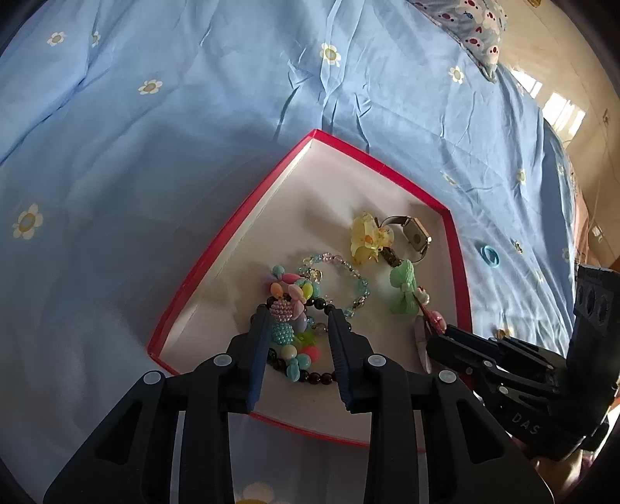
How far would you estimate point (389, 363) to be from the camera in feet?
0.239

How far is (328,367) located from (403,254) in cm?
13.7

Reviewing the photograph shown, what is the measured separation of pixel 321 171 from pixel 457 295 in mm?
196

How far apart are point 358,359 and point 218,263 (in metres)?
0.102

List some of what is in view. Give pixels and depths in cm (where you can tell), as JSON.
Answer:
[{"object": "patterned pillow", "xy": [476, 23]}, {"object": "red-rimmed box", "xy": [240, 217], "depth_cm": 15.2}, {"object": "colourful bead bracelet", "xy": [288, 310]}]

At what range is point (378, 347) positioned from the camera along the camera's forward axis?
0.504 feet

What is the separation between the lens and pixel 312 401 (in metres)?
0.120

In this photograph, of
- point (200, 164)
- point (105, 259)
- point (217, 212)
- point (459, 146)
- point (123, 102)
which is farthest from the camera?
point (459, 146)

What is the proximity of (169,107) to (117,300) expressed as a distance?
0.307m

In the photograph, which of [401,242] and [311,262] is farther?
[401,242]

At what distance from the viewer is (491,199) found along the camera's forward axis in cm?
40.9

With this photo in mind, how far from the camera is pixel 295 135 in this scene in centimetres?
31.9

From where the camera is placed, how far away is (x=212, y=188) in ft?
0.650

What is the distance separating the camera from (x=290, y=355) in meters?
0.124

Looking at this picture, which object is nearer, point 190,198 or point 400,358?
point 400,358

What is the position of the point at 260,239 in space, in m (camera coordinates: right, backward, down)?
(-0.028, -0.175, -0.012)

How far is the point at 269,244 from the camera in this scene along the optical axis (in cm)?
17.5

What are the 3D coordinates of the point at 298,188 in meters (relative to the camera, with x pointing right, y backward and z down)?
(0.000, -0.224, -0.064)
